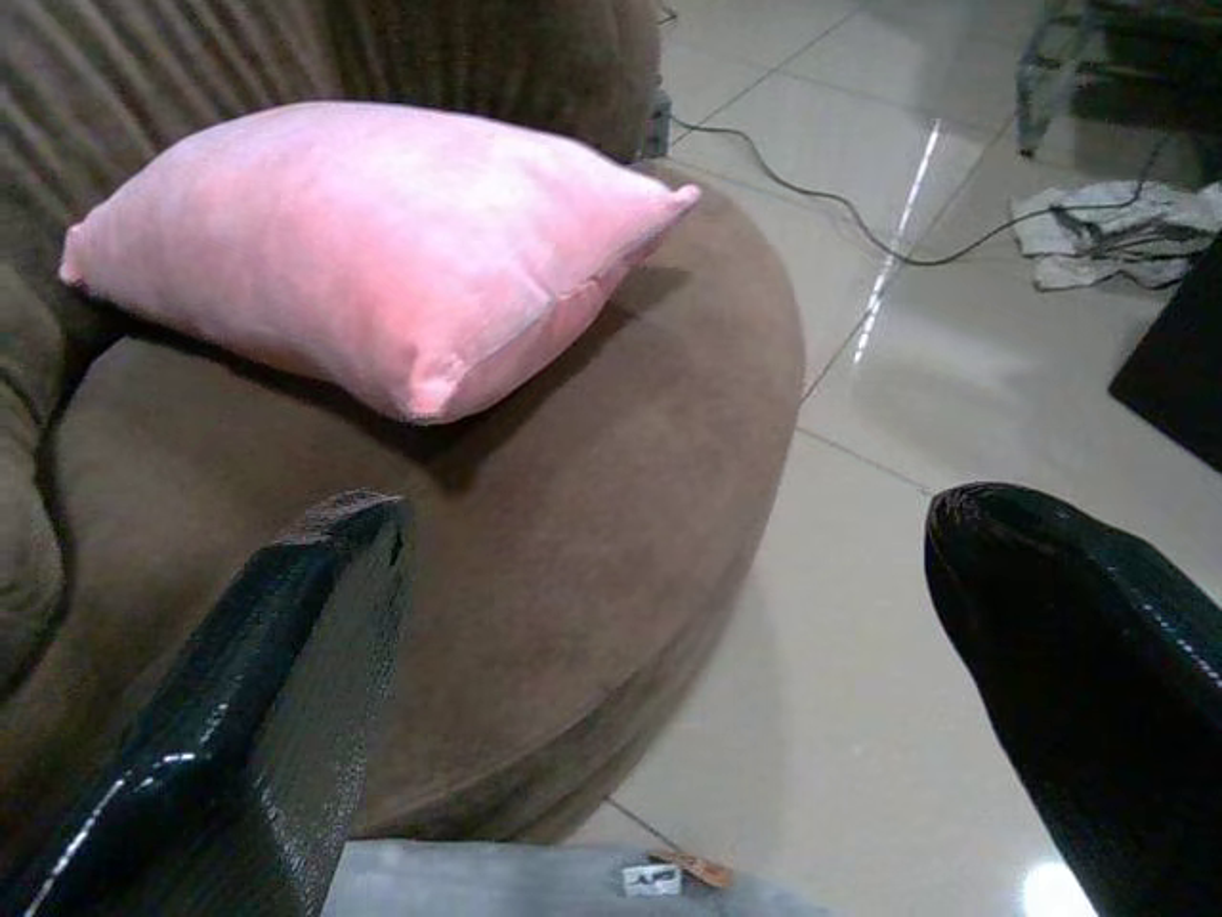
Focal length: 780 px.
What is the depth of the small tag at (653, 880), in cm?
39.7
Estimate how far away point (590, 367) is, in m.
0.557
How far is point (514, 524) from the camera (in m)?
0.477
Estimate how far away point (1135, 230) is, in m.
1.293
